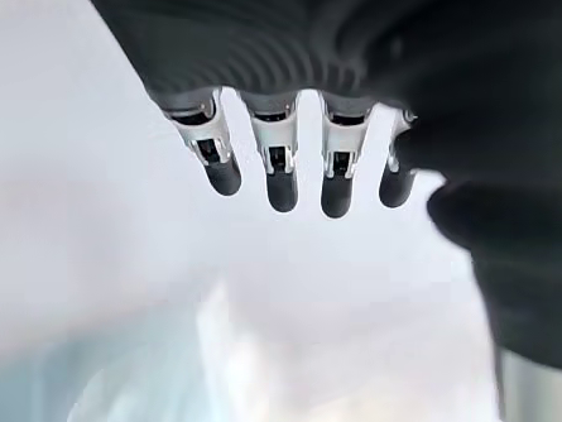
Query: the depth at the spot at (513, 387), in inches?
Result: 3.4 in
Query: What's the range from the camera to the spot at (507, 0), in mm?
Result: 45 mm
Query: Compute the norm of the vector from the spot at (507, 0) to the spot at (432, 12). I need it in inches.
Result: 0.4 in
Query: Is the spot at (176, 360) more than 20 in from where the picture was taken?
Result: no
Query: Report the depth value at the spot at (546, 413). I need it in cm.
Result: 8.5 cm
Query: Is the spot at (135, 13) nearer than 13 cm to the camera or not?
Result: yes
